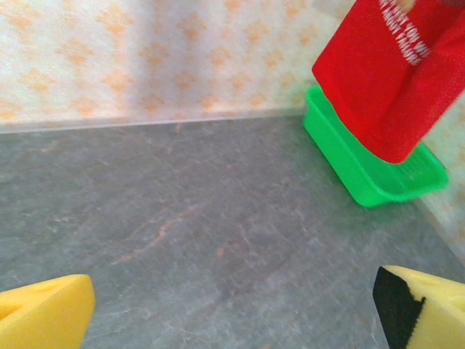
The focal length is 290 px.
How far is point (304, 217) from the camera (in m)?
0.627
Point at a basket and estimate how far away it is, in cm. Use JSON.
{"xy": [363, 171], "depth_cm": 62.1}
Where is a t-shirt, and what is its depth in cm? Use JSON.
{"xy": [389, 80], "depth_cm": 35.8}
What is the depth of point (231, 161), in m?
0.670
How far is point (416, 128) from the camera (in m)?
0.339
